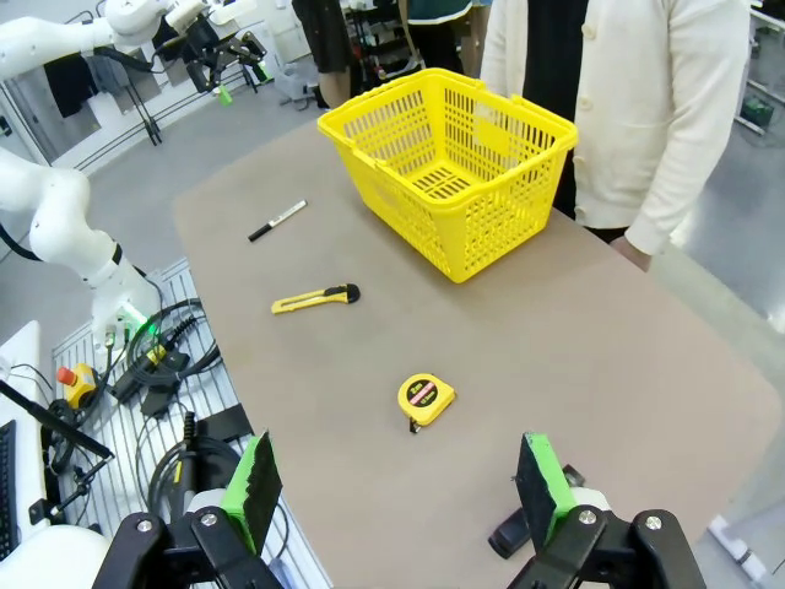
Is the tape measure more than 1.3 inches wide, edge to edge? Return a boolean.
True
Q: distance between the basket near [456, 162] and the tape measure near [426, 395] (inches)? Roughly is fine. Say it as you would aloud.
Nineteen inches
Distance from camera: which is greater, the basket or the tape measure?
The basket
